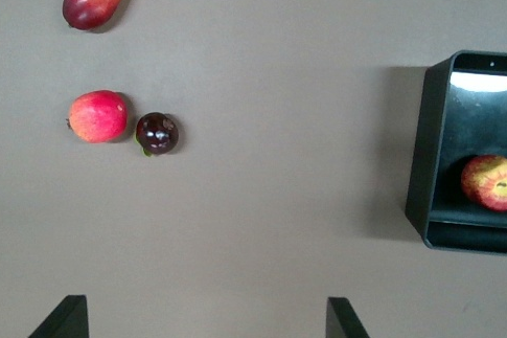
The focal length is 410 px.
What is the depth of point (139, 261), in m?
0.651
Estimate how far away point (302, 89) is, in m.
0.586
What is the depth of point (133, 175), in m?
0.629
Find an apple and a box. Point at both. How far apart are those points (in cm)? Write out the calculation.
Apple: at (494, 181), depth ≈ 51.6 cm
Box: at (487, 103), depth ≈ 56.5 cm
Gap across the image ≈ 11.0 cm
Depth gap = 56.5 - 51.6 = 4.9 cm
Straight-line distance = sqrt(gap across the image^2 + depth gap^2) = sqrt(11.0^2 + 4.9^2) = 12.0 cm
